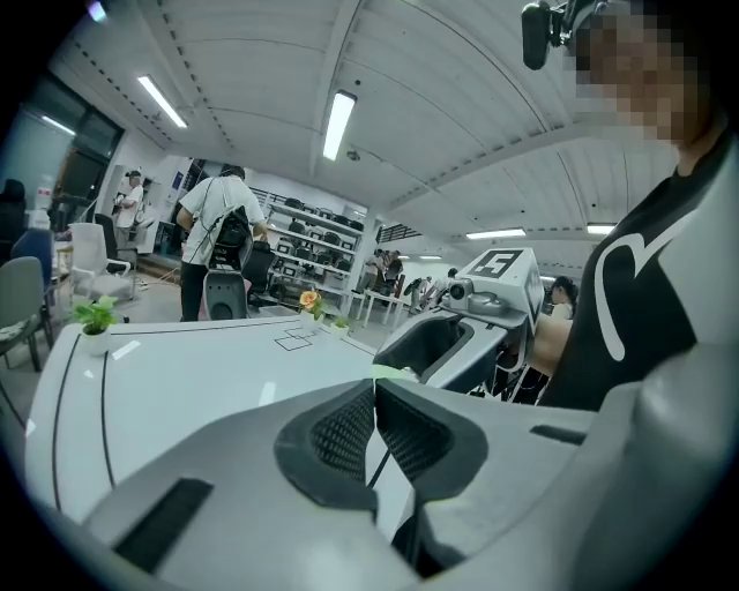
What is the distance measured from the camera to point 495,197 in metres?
2.268

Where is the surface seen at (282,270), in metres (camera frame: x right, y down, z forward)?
(-1.742, -0.445, 3.205)

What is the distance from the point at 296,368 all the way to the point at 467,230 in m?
4.560

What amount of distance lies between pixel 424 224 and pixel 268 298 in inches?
157.02

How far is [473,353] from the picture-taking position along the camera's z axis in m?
0.121

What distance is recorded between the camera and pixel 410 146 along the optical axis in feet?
6.318

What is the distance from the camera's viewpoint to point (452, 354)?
130 millimetres

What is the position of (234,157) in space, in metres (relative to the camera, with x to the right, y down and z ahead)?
(-2.949, -2.951, 2.630)

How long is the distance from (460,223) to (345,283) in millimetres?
2922

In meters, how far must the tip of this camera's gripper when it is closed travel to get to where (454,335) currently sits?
0.110

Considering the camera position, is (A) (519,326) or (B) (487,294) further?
(B) (487,294)

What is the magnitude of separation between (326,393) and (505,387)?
0.219 m

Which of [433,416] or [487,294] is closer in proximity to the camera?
[433,416]

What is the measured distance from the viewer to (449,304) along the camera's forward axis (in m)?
0.201

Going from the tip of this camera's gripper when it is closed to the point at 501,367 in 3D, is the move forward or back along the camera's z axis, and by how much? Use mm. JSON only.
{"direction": "forward", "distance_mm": 40}

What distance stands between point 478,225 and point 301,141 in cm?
377.1

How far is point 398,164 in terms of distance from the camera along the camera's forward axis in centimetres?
237.9

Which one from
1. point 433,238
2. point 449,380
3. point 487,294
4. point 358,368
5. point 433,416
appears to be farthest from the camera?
point 433,238

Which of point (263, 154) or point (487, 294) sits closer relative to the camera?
point (487, 294)

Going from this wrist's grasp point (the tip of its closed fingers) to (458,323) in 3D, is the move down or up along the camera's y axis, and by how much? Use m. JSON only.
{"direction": "up", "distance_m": 0.022}

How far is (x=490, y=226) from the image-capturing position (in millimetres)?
3199

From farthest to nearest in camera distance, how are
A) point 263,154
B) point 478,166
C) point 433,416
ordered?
point 263,154, point 478,166, point 433,416

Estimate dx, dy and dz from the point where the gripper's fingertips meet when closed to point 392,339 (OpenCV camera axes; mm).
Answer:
(15, -3, 75)

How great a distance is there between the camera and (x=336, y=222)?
10.915 feet

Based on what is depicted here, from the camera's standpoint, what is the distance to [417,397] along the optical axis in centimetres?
7.9

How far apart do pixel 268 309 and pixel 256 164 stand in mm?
3152

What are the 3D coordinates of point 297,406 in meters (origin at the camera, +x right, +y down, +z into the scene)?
(-0.034, 0.052, 0.068)
